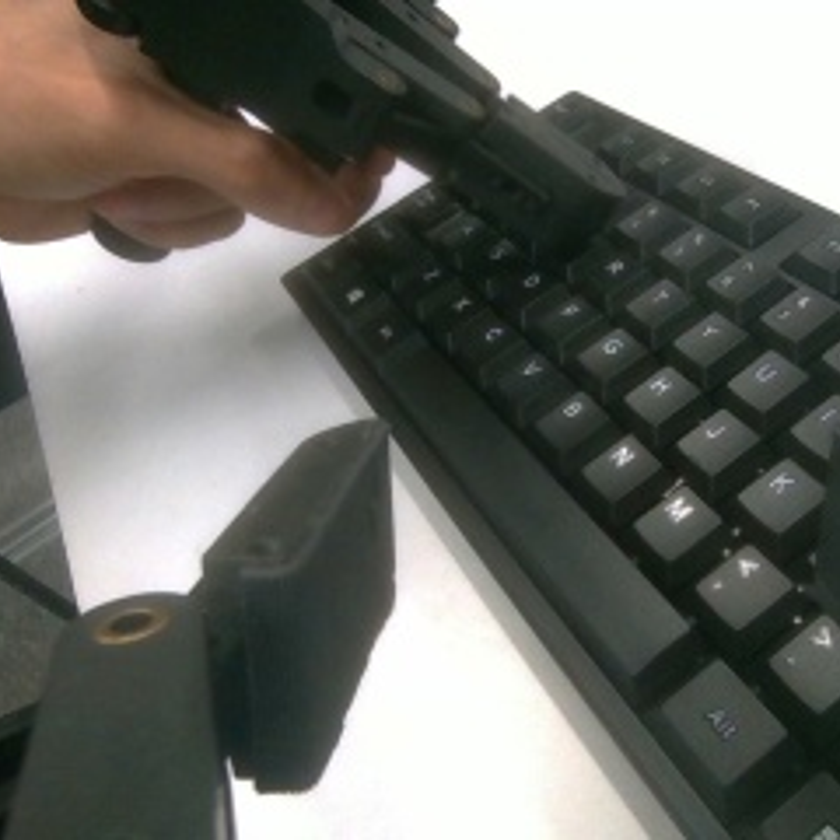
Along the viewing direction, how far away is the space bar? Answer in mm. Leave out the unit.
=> 146
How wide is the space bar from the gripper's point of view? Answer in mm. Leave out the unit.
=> 17
